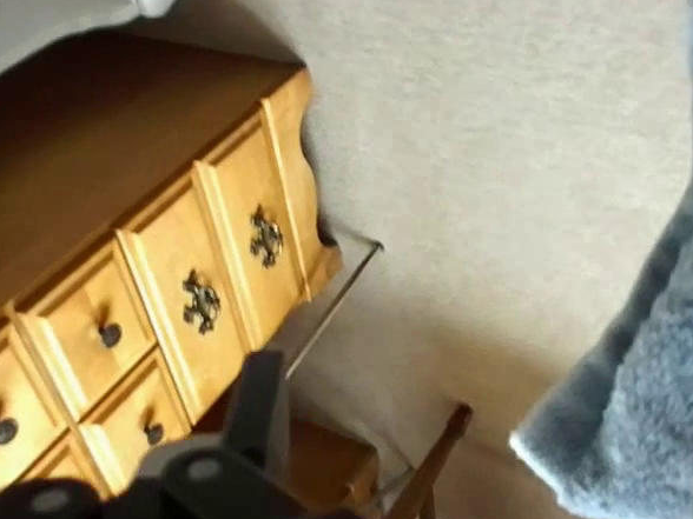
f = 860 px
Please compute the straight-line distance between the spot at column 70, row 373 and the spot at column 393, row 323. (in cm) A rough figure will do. 63 cm
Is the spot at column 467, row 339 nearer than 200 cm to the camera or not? yes
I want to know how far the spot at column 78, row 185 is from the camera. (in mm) 1123 mm
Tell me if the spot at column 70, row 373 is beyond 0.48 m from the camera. yes
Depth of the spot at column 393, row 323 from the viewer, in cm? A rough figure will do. 151 cm
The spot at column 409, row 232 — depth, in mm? 1344 mm
